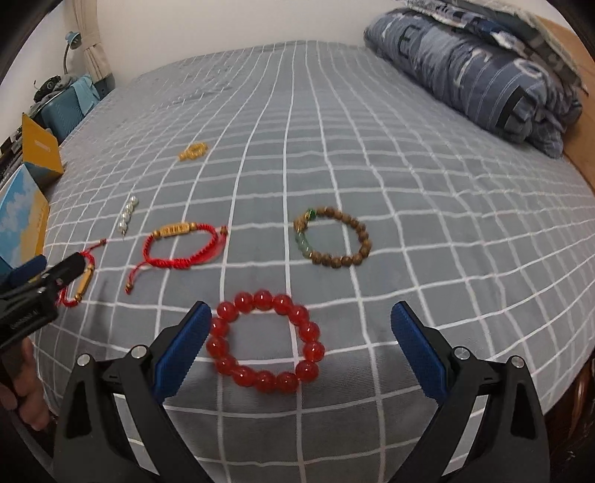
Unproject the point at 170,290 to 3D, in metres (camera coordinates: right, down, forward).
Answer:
(-0.102, 0.037, 0.151)

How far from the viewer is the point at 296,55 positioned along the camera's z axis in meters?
0.691

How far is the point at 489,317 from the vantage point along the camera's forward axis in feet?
0.441

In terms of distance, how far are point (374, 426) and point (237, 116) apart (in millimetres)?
448

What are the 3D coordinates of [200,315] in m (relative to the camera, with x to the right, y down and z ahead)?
(-0.049, 0.035, 0.096)

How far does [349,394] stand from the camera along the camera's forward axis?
0.112 metres

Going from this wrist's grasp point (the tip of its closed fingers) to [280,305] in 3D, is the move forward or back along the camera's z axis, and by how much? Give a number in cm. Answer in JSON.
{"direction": "forward", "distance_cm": 1.9}

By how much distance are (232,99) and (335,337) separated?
1.744ft

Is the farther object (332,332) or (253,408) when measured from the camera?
(332,332)

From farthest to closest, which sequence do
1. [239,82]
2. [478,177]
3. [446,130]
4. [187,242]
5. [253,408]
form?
[239,82] → [446,130] → [478,177] → [187,242] → [253,408]

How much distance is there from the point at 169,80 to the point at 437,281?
3.558 ft

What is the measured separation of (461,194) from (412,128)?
0.164 metres

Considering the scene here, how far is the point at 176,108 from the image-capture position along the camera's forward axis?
1.457 ft

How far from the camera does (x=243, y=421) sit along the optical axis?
0.102 meters

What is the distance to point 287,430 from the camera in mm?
100

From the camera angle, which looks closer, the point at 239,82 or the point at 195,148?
the point at 195,148

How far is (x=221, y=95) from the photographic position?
1.545 feet

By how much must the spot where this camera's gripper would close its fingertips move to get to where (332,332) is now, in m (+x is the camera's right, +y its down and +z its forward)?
(0.017, 0.022, 0.012)

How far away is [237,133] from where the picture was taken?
301mm

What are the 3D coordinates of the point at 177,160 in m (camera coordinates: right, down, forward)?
(-0.170, -0.110, 0.261)

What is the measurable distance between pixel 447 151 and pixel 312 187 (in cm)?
22.3

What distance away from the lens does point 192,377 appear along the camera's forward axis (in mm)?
116

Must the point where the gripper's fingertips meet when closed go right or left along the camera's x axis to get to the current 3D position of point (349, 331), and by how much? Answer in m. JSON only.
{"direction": "right", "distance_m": 0.029}

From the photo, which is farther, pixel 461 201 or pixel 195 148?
pixel 195 148

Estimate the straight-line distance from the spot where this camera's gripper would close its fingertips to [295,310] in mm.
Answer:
20

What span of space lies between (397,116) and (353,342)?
391 millimetres

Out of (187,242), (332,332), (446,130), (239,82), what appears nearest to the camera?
(332,332)
